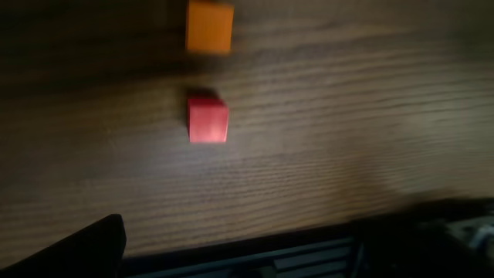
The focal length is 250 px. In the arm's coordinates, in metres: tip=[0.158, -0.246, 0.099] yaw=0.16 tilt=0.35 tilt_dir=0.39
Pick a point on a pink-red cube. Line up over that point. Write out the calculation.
Pink-red cube: pixel (207, 119)
Spot straight below the gripper: (202, 133)
Gap right in the picture ≈ 0.001 m
Gap up in the picture ≈ 0.020 m
Picture right, in the arm's axes = (cos(yaw), sin(yaw)) = (cos(0.16), sin(0.16)) = (0.987, 0.159)
Picture up, in the arm's axes = (-sin(yaw), cos(yaw)) = (-0.159, 0.987)
Move = gap right × picture right + gap up × picture up = 0.001 × (0.987, 0.159) + 0.020 × (-0.159, 0.987) = (-0.002, 0.020) m
New position = tip + move = (0.158, -0.246) + (-0.002, 0.020) = (0.156, -0.226) m
Length of the move = √((-0.002)² + 0.020²) = 0.02010 m
Lined up to begin with (within 0.02 m)? 0.02010 ≥ 0.02, so no
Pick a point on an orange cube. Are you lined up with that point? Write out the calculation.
Orange cube: pixel (209, 25)
Spot straight below the gripper: (202, 133)
Gap right in the picture ≈ 0.006 m
Gap up in the picture ≈ 0.076 m
Picture right, in the arm's axes = (cos(yaw), sin(yaw)) = (cos(0.16), sin(0.16)) = (0.987, 0.159)
Picture up, in the arm's axes = (-sin(yaw), cos(yaw)) = (-0.159, 0.987)
Move = gap right × picture right + gap up × picture up = 0.006 × (0.987, 0.159) + 0.076 × (-0.159, 0.987) = (-0.006, 0.076) m
New position = tip + move = (0.158, -0.246) + (-0.006, 0.076) = (0.152, -0.170) m
Length of the move = √((-0.006)² + 0.076²) = 0.076 m
Lined up (within 0.02 m)? 0.076 ≥ 0.02, so no
